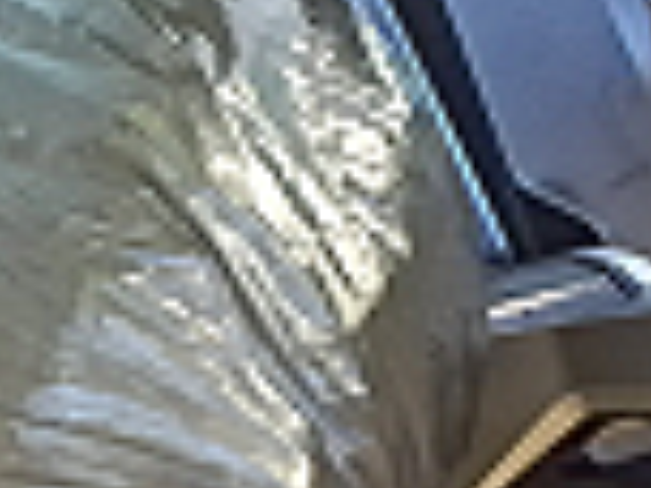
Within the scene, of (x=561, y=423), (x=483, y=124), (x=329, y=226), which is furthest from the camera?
(x=483, y=124)

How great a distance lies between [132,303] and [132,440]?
2.4 cm

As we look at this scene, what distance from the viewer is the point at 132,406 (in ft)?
0.385

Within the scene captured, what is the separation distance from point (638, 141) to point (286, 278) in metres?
0.516

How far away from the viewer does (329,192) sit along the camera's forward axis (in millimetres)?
161

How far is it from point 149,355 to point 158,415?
0.034 feet

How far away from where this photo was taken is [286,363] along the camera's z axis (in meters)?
0.131

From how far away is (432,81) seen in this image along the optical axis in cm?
59.6

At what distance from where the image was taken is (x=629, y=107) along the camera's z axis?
61.1 centimetres

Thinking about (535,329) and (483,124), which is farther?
(483,124)

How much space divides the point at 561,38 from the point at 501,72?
60 mm

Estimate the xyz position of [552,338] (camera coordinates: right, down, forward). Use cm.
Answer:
(7.6, 3.3, 28.4)

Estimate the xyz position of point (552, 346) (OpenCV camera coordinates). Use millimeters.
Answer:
(76, 36, 284)

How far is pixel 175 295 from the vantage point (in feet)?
0.429

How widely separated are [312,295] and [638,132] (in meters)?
0.516

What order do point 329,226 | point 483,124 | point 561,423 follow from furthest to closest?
point 483,124
point 561,423
point 329,226

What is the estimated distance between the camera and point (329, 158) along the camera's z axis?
0.167m

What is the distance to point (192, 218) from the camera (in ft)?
0.463

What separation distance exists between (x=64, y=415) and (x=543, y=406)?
212 mm

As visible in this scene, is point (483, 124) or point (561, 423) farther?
point (483, 124)

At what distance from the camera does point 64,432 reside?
113 mm

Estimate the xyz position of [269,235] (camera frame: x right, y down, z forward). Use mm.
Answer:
(-10, -2, 146)
